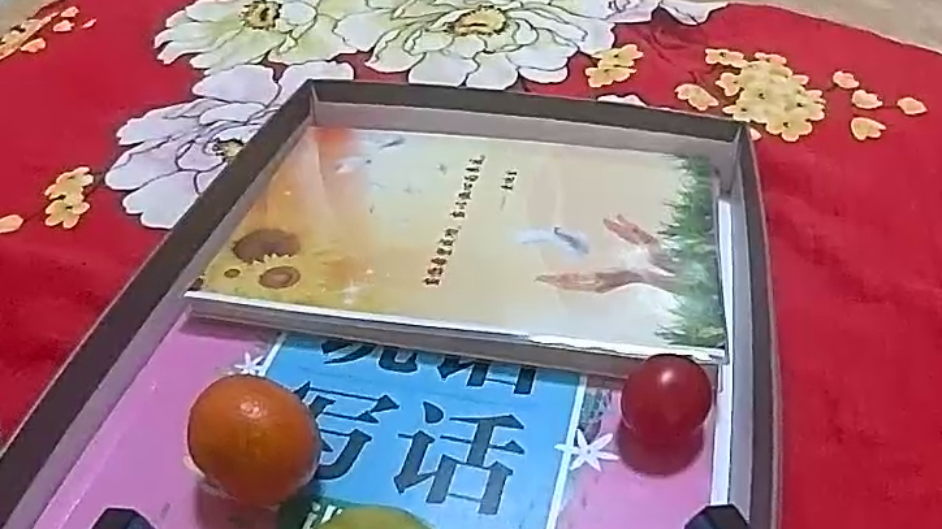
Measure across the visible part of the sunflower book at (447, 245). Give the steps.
Actual span ≈ 20.5 cm
Endpoints: (236, 227), (721, 269)
Apparent span = √((721 − 236)² + (269 − 227)²) = 487 px
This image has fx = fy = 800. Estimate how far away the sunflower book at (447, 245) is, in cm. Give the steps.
Depth = focal length × actual span ÷ apparent span = 800 × 20.5 ÷ 487 = 33.7 cm
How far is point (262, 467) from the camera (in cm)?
22.3
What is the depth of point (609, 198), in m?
0.343
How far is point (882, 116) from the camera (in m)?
0.371
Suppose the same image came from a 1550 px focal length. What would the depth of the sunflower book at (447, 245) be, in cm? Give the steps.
Depth = focal length × actual span ÷ apparent span = 1550 × 20.5 ÷ 487 = 65.2 cm
